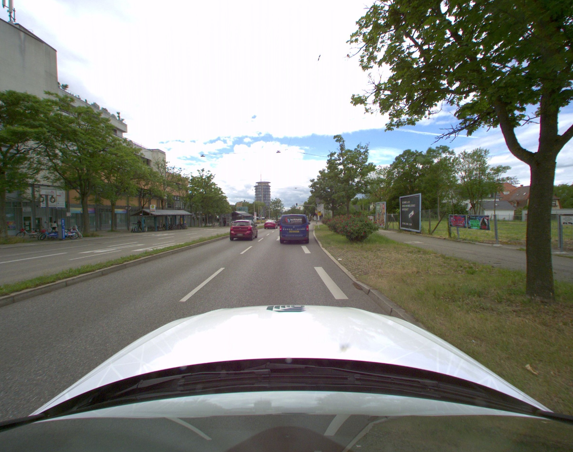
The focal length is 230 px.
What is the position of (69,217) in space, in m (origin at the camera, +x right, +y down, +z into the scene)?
(-27.67, -1.14, 29.05)

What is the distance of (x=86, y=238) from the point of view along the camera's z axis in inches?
881

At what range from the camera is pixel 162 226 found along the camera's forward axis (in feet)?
153

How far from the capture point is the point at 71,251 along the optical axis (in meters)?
13.7

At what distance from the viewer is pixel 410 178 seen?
171 feet

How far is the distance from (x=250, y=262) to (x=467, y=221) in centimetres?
1129

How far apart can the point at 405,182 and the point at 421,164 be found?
4514 mm

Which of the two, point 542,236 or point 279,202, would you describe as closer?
point 542,236

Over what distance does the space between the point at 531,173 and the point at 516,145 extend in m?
0.62

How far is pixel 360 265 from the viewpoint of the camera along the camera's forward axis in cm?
751

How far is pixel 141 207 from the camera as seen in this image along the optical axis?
3972 cm

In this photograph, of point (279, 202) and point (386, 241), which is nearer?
point (386, 241)

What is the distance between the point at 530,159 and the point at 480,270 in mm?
3086

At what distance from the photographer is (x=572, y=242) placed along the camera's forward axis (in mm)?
12210

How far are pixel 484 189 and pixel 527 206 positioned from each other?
170 feet

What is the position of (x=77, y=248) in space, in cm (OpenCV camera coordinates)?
(-1439, 153, 1576)

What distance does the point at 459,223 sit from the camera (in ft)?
41.7

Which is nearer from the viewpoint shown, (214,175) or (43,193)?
(43,193)

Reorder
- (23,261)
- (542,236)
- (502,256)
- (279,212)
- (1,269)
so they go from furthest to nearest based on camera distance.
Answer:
1. (279,212)
2. (23,261)
3. (1,269)
4. (502,256)
5. (542,236)

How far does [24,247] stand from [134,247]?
853 cm

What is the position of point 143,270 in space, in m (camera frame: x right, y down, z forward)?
(-4.39, 1.34, 7.08)

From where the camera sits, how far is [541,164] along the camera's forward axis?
365cm

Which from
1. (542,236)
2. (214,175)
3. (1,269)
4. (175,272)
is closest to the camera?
(542,236)
